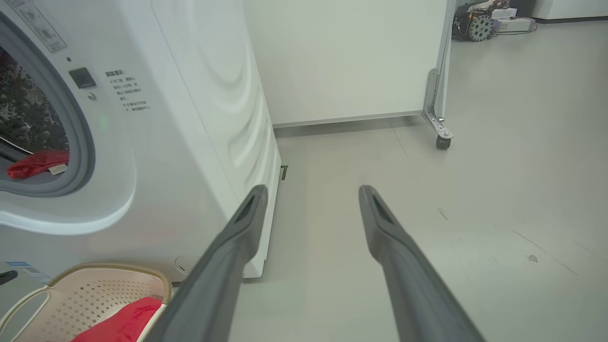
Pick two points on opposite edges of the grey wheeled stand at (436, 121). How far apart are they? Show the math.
Real size ≈ 25.1 cm
Opposite edges: (427, 78), (442, 148)
Size in the image = sqrt((442 - 427)^2 + (148 - 78)^2) = 72 px
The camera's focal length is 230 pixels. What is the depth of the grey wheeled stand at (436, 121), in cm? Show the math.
Depth = focal length * real size / size in the image = 230 * 25.1 / 72 = 80.2 cm
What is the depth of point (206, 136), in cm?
32.4
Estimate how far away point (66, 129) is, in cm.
28.2
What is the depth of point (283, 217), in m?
0.655
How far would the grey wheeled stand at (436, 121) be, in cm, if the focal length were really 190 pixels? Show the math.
Depth = focal length * real size / size in the image = 190 * 25.1 / 72 = 66.2 cm
